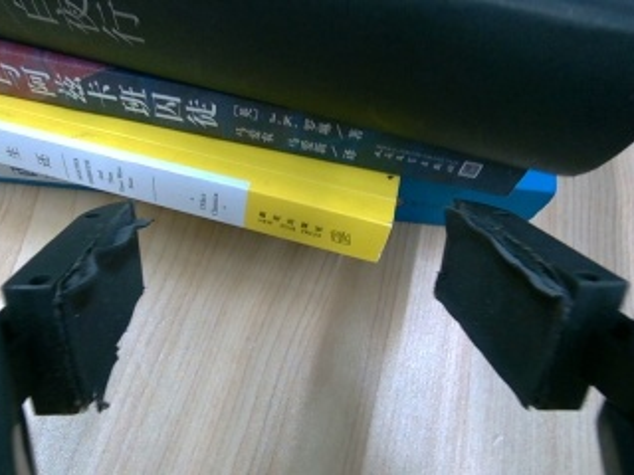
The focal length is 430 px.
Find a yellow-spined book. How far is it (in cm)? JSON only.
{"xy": [312, 202], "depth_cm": 11.3}
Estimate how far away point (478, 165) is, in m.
0.096
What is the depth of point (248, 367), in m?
0.139
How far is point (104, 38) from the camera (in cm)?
10.5
